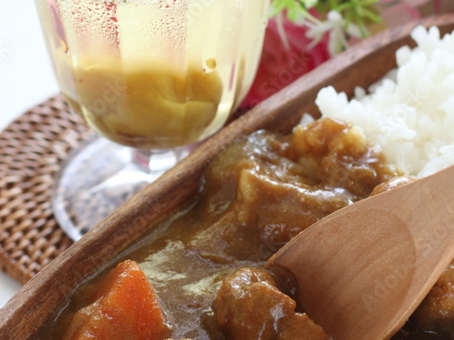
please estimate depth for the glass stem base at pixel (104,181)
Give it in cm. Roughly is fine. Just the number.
44
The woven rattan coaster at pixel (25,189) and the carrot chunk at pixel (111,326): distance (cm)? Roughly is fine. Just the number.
11
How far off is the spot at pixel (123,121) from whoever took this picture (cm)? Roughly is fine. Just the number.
40
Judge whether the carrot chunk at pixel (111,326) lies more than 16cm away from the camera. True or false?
true
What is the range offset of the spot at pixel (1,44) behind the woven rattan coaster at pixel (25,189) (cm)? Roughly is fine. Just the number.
7
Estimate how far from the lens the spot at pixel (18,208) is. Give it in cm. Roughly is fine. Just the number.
43
